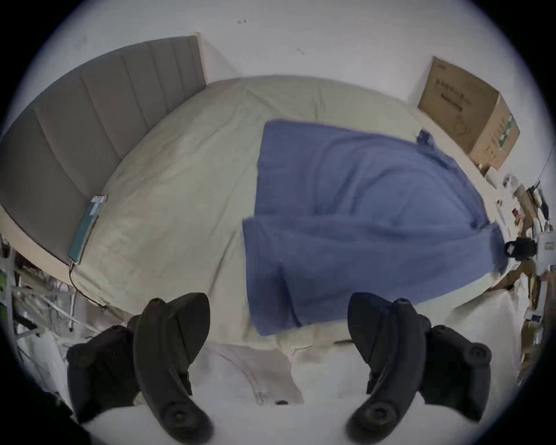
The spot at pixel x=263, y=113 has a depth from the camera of 364 mm.
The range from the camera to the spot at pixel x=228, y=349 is 127 mm.
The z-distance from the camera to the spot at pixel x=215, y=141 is 297 mm.
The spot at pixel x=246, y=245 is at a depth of 182 mm.
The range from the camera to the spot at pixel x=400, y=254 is 173 mm.
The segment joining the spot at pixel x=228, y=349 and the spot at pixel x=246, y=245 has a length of 114 mm.
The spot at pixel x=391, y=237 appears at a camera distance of 186 mm.
